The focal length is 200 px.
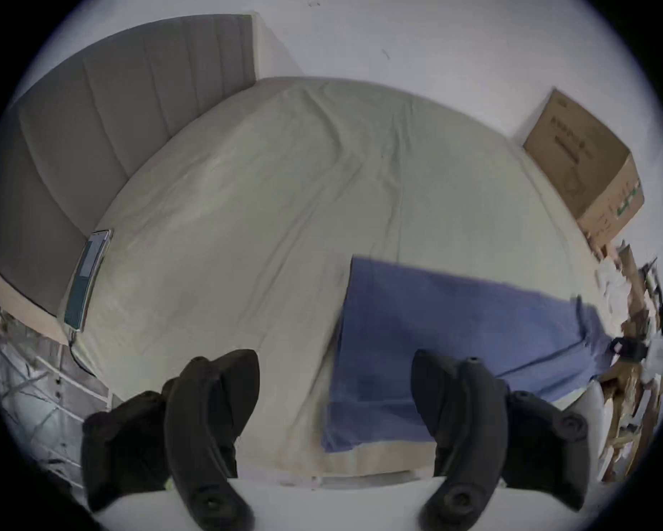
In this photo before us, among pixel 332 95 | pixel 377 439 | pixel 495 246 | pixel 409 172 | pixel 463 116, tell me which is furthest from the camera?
pixel 463 116

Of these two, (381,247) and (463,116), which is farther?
(463,116)

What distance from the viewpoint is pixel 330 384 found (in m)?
0.161

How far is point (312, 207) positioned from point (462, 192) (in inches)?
10.53

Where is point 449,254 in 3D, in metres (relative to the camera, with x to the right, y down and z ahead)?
(0.153, -0.015, 0.236)

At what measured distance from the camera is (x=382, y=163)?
1.020ft

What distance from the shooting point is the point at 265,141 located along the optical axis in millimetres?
330

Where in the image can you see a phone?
(86, 278)

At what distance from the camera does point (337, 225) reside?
9.58 inches

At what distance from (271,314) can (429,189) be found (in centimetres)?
29.5

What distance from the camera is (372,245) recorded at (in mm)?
233

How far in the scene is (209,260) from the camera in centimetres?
21.0

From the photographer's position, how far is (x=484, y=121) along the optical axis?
0.649 meters

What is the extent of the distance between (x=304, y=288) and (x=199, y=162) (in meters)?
0.321

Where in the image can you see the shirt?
(437, 343)

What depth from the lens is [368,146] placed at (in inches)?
13.19

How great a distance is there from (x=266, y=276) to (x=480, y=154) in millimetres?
602

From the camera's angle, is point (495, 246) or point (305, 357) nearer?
point (305, 357)

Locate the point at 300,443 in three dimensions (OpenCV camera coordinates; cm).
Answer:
(-2.8, 15.7, 13.3)
